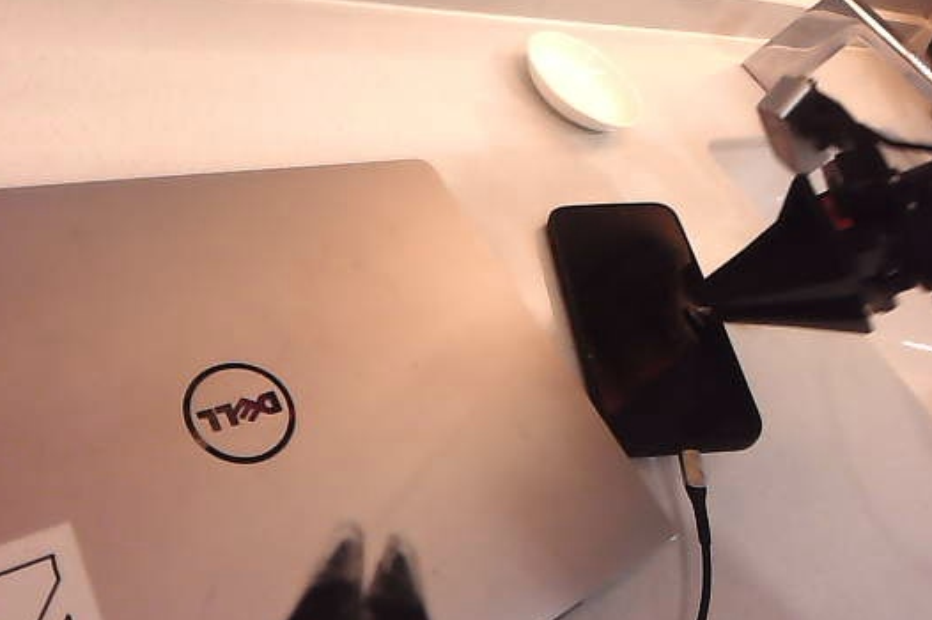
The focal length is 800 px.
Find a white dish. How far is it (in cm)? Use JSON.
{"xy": [583, 85], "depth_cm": 62.4}
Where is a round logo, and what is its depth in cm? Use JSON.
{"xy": [238, 404], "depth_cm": 29.1}
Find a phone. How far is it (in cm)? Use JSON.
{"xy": [667, 385], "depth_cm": 43.0}
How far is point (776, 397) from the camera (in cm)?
48.8
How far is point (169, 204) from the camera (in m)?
0.34
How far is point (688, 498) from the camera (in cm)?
39.3
